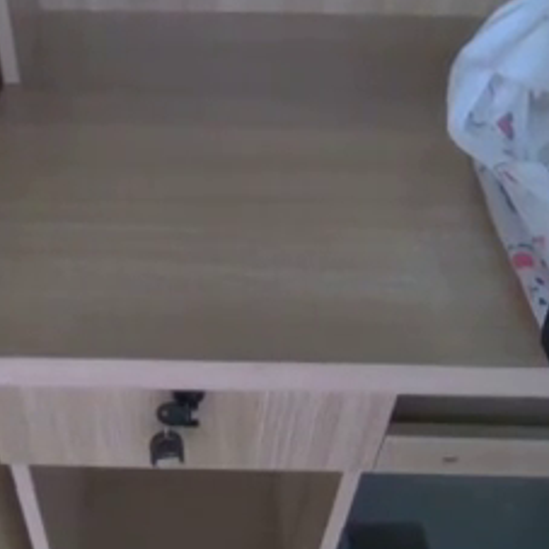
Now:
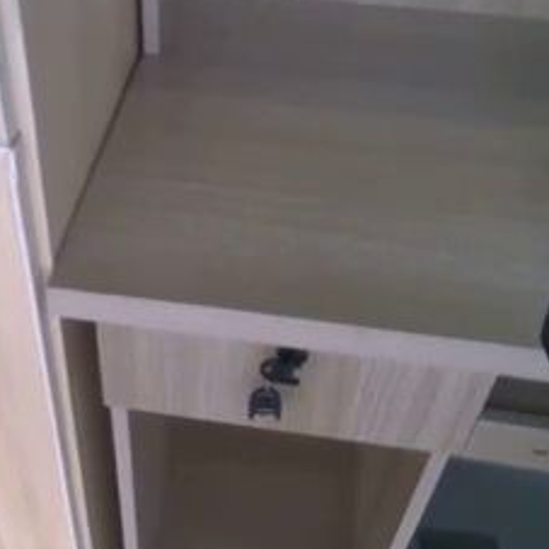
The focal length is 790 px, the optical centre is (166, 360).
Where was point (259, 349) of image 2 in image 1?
[154, 395]
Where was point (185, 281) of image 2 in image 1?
[66, 333]
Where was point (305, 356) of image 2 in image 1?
[202, 397]
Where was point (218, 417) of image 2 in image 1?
[122, 463]
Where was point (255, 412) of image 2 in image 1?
[157, 456]
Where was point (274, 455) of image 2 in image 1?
[194, 472]
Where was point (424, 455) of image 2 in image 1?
[337, 475]
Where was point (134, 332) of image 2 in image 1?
[20, 392]
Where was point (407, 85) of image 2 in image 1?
[279, 95]
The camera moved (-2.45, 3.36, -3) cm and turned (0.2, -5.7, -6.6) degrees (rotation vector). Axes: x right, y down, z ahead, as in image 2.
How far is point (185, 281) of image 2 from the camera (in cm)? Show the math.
Match in image 1: (66, 333)
Lens distortion: small
With the camera's turn undone = (66, 333) rotated by (-0.2, 5.7, 6.6) degrees = (149, 329)
Disparity in y = 329 - 281 = 48 px
Pixels from centre = 329 - 360 = -31 px
Depth = (focal length * move down - pixels from centre * move ahead) / disparity = (790 * 3.36 - (-31) * (-3)) / 48 = (2654.4 - 93) / 48 = 2561.4 / 48 = 53.4 cm
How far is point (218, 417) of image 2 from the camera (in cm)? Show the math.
Match in image 1: (122, 463)
Lens distortion: small
With the camera's turn undone = (122, 463) rotated by (-0.2, 5.7, 6.6) degrees = (189, 464)
Disparity in y = 464 - 417 = 47 px
Pixels from centre = 464 - 360 = 104 px
Depth = (focal length * move down - pixels from centre * move ahead) / disparity = (790 * 3.36 - 104 * (-3)) / 47 = (2654.4 - (-312)) / 47 = 2966.4 / 47 = 63.1 cm
